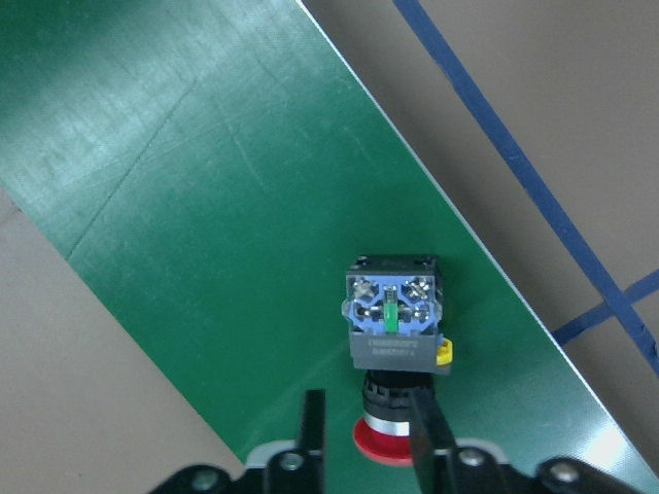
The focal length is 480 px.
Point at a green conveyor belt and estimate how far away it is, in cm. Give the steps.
Pixel: (196, 148)
Edges: (143, 347), (405, 147)
Apparent span = sqrt((405 - 143)**2 + (347 - 147)**2) = 330 px
Physical span ~ 14.5 cm
Distance from the camera = focal length * physical span / apparent span = 480 * 14.5 / 330 = 21.1 cm
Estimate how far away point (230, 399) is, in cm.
22.0
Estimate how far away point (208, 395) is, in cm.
22.0
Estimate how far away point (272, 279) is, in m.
0.21
